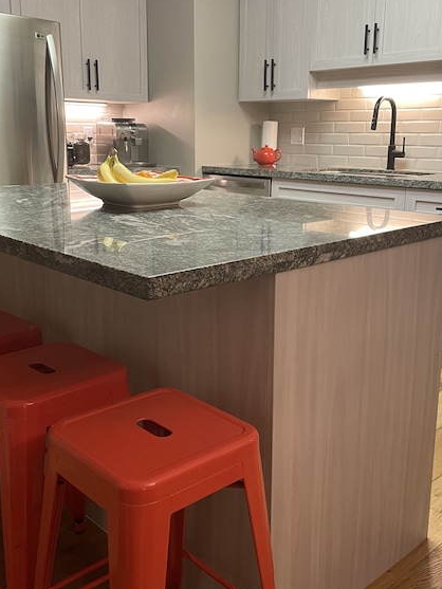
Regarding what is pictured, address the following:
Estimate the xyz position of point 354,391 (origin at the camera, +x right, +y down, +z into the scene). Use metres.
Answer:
(0.32, 0.23, 1.55)

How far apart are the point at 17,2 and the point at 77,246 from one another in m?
3.30

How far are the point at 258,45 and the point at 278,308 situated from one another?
11.6 ft

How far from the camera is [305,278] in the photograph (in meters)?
1.34

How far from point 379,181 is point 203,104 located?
1.56 m

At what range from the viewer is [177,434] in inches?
46.7

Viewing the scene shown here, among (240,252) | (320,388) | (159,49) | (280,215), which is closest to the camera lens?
(240,252)

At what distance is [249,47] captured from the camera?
4.43 m

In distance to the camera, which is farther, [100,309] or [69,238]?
[100,309]

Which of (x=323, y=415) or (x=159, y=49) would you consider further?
(x=159, y=49)

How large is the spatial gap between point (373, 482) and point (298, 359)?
0.51 metres

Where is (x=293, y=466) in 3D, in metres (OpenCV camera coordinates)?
(0.16, 0.37, 1.43)

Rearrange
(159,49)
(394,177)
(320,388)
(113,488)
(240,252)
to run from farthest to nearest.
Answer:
(159,49)
(394,177)
(320,388)
(240,252)
(113,488)

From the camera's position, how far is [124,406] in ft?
4.25

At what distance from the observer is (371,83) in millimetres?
3950

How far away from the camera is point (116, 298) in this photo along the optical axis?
1702 millimetres

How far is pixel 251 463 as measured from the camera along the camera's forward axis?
1193mm

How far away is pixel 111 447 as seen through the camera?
3.70 feet

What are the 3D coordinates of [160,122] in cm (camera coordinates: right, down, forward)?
(-44, -124, 466)

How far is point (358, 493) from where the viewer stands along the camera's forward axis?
64.2 inches

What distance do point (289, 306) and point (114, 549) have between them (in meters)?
0.56

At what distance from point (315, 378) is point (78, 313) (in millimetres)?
773

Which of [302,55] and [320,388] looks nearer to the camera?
[320,388]
